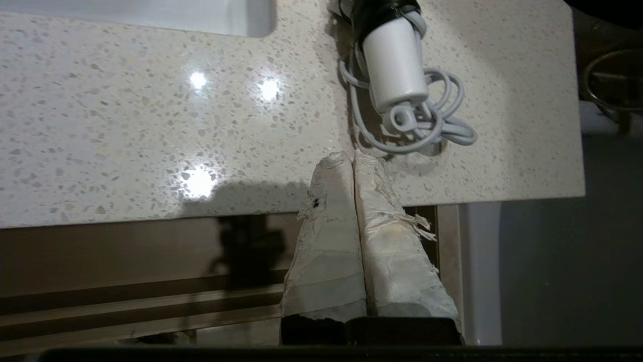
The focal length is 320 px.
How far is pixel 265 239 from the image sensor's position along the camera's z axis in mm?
818

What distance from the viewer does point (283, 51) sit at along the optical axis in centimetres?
23.6

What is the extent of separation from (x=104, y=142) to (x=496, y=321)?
688mm

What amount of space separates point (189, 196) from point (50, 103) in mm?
93

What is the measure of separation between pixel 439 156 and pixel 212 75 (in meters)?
0.193

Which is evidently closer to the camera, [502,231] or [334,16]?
[334,16]

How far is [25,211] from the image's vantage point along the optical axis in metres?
0.181

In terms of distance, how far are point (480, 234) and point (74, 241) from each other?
83.4 cm

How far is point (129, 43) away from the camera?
202 mm

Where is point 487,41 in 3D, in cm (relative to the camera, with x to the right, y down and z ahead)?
(15.7, -13.3, 30.6)

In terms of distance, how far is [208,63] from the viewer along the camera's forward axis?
0.715 ft

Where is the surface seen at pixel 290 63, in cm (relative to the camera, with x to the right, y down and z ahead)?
(-2.3, -8.6, 23.7)

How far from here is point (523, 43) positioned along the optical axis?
1.056 ft

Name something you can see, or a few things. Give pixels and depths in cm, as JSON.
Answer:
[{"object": "dryer", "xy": [394, 60], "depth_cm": 20.0}]

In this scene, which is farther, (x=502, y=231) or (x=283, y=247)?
(x=283, y=247)

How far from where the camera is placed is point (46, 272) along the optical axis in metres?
0.671

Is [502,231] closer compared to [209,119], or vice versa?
[209,119]

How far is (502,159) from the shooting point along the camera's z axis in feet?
0.990
